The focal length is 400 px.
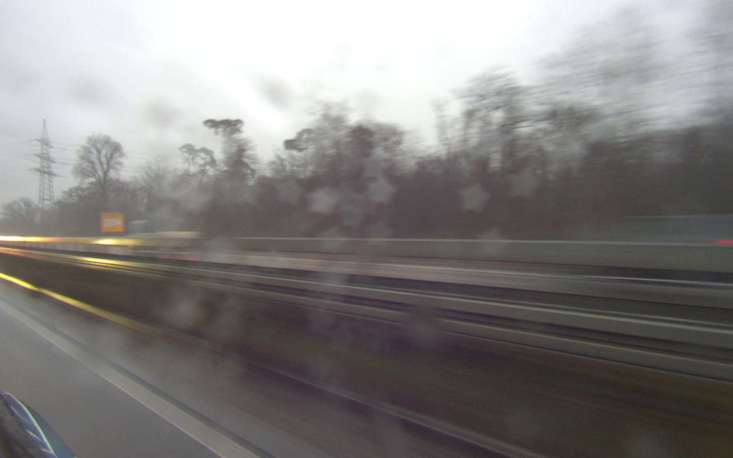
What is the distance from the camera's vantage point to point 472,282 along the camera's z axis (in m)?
4.20

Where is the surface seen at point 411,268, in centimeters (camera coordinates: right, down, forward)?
(49, 42, 439)

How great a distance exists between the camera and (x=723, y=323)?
2835 millimetres

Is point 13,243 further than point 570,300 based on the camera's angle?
Yes

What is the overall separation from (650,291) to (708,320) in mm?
411

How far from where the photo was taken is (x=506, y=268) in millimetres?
3542

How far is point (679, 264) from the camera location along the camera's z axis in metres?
2.83

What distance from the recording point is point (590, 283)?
311 centimetres

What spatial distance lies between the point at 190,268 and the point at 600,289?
264 inches

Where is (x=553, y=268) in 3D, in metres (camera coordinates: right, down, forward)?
(1.56, 0.32, 3.41)

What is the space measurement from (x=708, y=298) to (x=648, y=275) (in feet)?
1.61

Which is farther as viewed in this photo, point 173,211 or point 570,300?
point 173,211

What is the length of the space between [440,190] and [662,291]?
1899 mm

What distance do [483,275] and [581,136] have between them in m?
31.1

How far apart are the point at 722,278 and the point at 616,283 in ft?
2.08

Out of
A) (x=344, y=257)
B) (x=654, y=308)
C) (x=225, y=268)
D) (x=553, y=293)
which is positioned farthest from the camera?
(x=225, y=268)

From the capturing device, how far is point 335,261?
189 inches

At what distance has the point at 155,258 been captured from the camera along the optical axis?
28.4 feet

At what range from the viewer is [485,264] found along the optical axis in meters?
3.68

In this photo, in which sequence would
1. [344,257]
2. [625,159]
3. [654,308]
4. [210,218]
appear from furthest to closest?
1. [210,218]
2. [625,159]
3. [344,257]
4. [654,308]

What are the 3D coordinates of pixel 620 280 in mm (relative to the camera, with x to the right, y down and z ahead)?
(1864, 363, 3008)

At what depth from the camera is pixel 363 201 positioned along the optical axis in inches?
183

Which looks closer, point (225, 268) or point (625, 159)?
point (225, 268)
